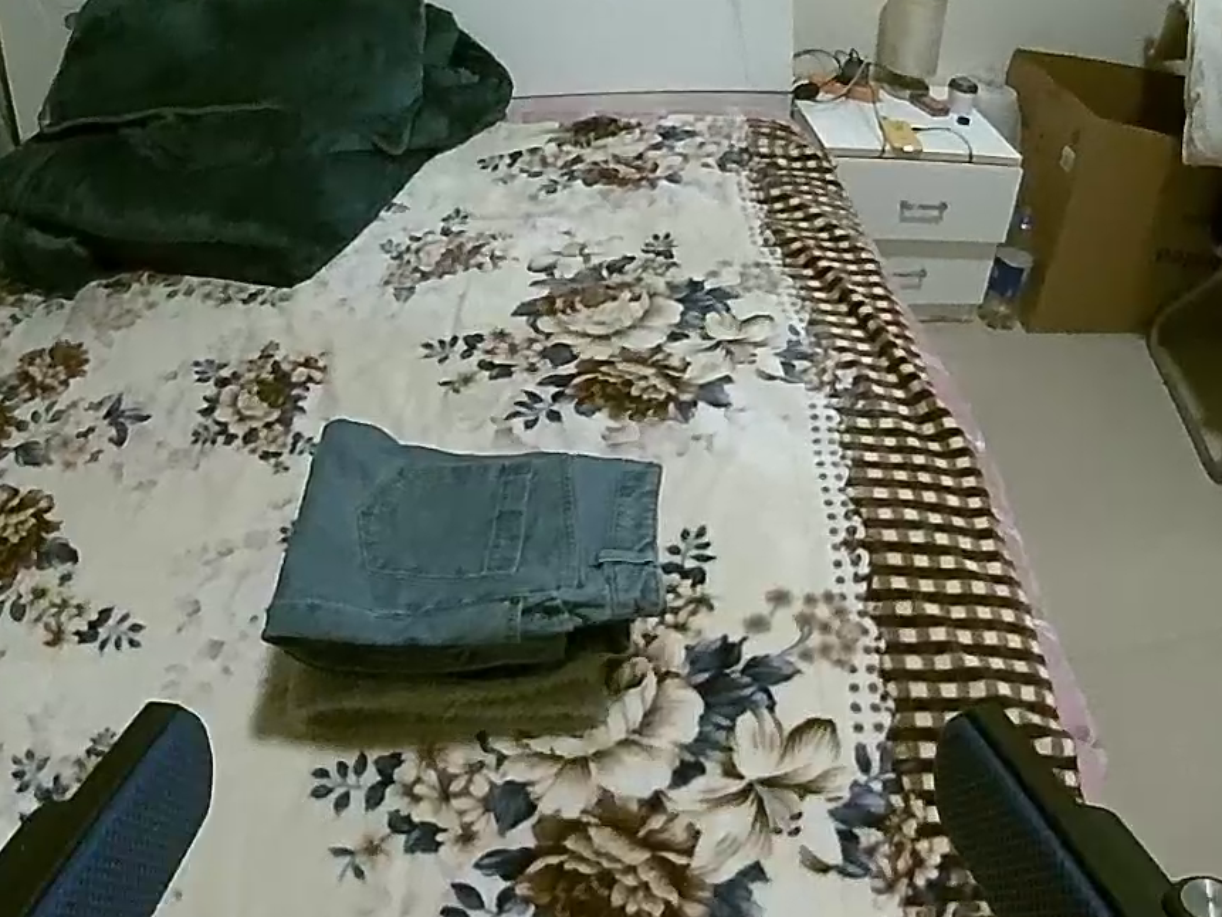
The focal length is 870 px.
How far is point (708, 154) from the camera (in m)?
1.431
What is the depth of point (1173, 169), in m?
1.444
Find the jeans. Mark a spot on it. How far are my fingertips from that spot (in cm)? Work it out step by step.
Where the fingertips would meet: pixel (578, 695), depth: about 12.9 cm
Jeans: pixel (422, 562), depth: about 65.8 cm
Forward = object depth - fingertip depth = 65.8 - 12.9 = 52.9 cm
Right of the fingertips: about -11.5 cm
Down from the fingertips: about 4.6 cm
Distance = sqrt(forward^2 + right^2 + down^2) = sqrt(52.9^2 + (-11.5)^2 + 4.6^2) = 54.3 cm
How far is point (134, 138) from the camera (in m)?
1.191
